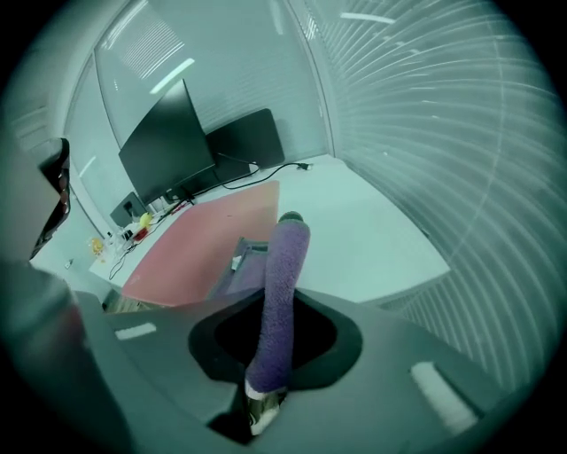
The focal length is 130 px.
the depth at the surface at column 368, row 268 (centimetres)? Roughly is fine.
14
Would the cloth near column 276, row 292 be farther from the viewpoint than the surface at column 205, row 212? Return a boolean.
False
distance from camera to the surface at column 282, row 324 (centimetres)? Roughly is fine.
8
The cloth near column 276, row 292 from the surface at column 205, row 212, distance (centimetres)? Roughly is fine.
44
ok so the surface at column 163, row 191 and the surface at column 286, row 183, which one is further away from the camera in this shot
surface at column 163, row 191
